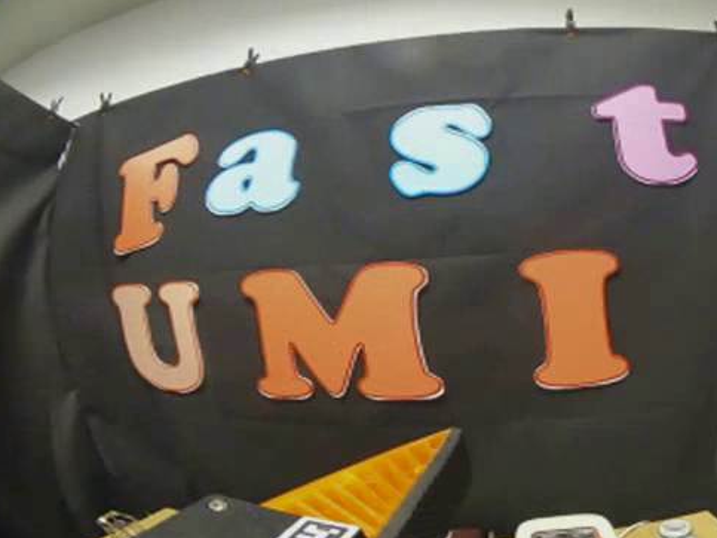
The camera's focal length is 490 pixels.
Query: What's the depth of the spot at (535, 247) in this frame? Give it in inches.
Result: 30.1
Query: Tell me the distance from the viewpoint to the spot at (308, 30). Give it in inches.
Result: 65.9
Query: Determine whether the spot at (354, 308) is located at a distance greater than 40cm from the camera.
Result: Yep.
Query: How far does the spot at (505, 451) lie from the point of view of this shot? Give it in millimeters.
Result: 726
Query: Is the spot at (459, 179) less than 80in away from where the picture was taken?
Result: Yep.
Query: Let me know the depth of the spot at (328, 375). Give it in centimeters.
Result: 83.5
